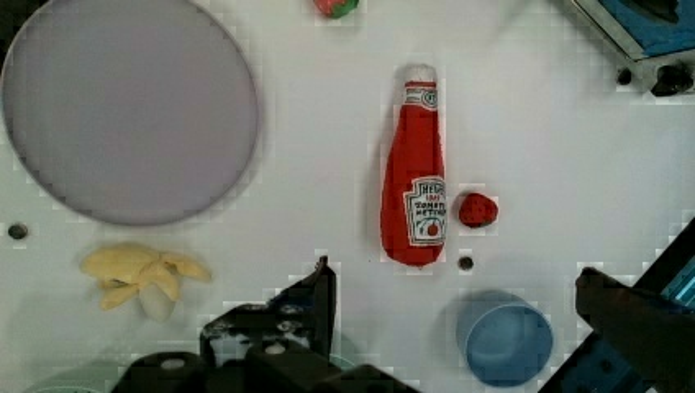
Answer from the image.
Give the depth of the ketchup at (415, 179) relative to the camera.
Somewhere near 17 inches.
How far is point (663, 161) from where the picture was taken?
Point (663, 161) sits about 19 inches away.
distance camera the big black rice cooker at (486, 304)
This photo doesn't show any big black rice cooker.
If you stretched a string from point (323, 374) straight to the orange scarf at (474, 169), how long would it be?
The camera can't see the orange scarf from here.
